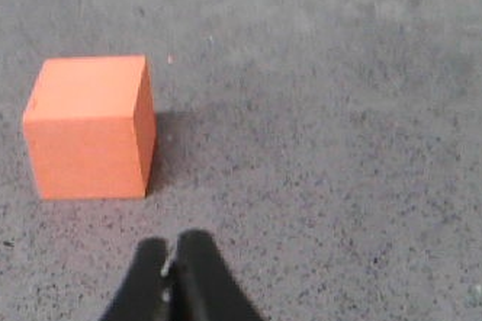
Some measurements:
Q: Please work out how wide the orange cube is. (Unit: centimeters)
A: Approximately 7.8 cm
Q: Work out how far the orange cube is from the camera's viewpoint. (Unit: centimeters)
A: Approximately 37.4 cm
